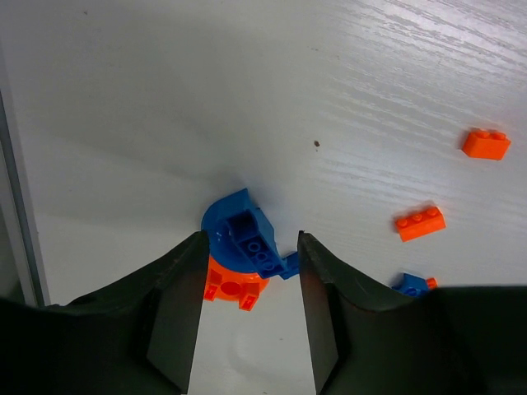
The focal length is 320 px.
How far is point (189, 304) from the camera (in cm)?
11.1
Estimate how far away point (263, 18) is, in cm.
12.4
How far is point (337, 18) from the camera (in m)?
0.124
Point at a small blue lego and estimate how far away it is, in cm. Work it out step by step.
Location: (240, 230)
Edges: (214, 203), (271, 276)
Size in the image = √((271 − 214)² + (276 − 203)²) = 93 px
Actual size ≈ 5.1 cm
Distance = focal length × actual size ÷ size in the image = 320 × 5.1 ÷ 93 = 17.5 cm
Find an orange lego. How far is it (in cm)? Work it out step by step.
Location: (483, 144)
Edges: (485, 158), (488, 130)
Size in the image = √((488 − 485)² + (158 − 130)²) = 28 px
Actual size ≈ 1.3 cm
Distance = focal length × actual size ÷ size in the image = 320 × 1.3 ÷ 28 = 14.9 cm
